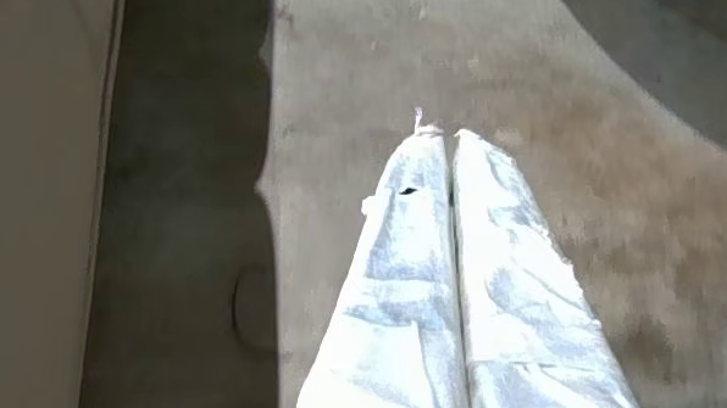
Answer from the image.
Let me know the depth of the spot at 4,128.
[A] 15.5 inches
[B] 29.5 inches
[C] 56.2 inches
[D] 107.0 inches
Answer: [A]
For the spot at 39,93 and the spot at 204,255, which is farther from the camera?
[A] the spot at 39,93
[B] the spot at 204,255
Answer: [B]
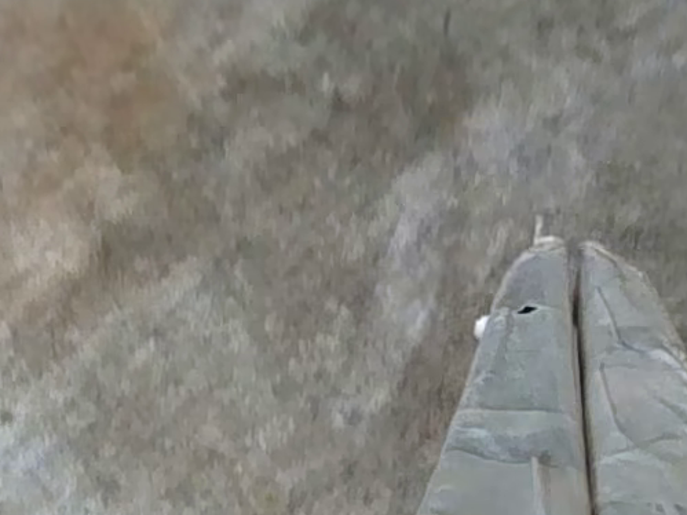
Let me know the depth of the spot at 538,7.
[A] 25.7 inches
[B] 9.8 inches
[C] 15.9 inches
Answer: [A]
